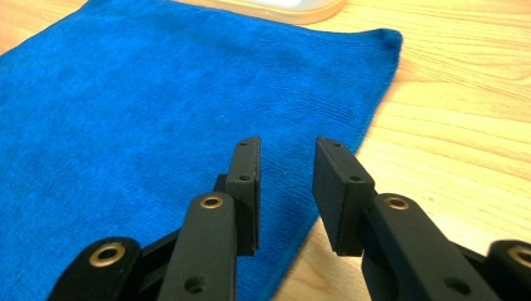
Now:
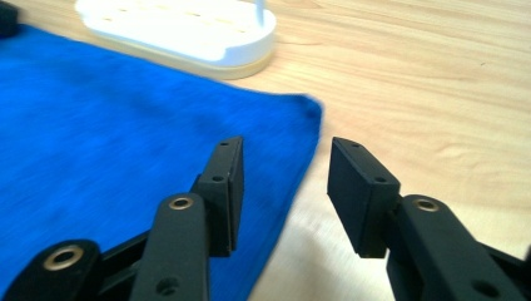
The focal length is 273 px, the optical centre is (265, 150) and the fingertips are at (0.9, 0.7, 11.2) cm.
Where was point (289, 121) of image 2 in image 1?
[365, 55]
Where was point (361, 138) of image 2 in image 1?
[436, 69]
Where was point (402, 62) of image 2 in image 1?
[482, 1]
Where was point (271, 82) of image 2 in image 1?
[343, 25]
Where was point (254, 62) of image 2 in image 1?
[328, 5]
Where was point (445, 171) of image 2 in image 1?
[525, 97]
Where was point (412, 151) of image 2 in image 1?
[490, 80]
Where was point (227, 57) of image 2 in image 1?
[304, 0]
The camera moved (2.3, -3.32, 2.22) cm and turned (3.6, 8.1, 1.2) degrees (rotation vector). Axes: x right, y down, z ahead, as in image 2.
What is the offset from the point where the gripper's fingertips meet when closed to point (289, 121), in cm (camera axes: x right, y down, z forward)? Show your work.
Match in image 1: (365, 55)
Lens distortion: small
Without the rotation = (365, 55) rotated by (-3.6, -8.1, -1.2) degrees = (320, 76)
Shift in y = 76 - 121 = -45 px
Pixels from centre = 76 - 150 = -74 px
Depth = (focal length * move down - pixels from centre * move ahead) / shift = (273 * (-3.32) - (-74) * 2.22) / (-45) = (-906.36 - (-164.28)) / (-45) = -742.08 / (-45) = 16.5 cm
Right of the camera = (x - centre x) * depth / focal length = (289 - 265) * 16.5 / 273 = 1.5 cm
Down from the camera = (y - centre y) * depth / focal length = (121 - 150) * 16.5 / 273 = -1.8 cm
Offset = (right, down, depth) - fingertips = (1.5, -1.8, 16.5) - (0.9, 0.7, 11.2) = (0.6, -2.5, 5.3) cm
Between the fingers? no
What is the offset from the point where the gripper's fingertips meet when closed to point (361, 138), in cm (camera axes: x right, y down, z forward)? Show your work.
Match in image 1: (436, 69)
Lens distortion: small
Without the rotation = (436, 69) rotated by (-3.6, -8.1, -1.2) degrees = (383, 90)
Shift in y = 90 - 138 = -48 px
Pixels from centre = 90 - 150 = -60 px
Depth = (focal length * move down - pixels from centre * move ahead) / shift = (273 * (-3.32) - (-60) * 2.22) / (-48) = (-906.36 - (-133.2)) / (-48) = -773.16 / (-48) = 16.1 cm
Right of the camera = (x - centre x) * depth / focal length = (361 - 265) * 16.1 / 273 = 5.7 cm
Down from the camera = (y - centre y) * depth / focal length = (138 - 150) * 16.1 / 273 = -0.7 cm
Offset = (right, down, depth) - fingertips = (5.7, -0.7, 16.1) - (0.9, 0.7, 11.2) = (4.8, -1.4, 4.9) cm
Between the fingers? no
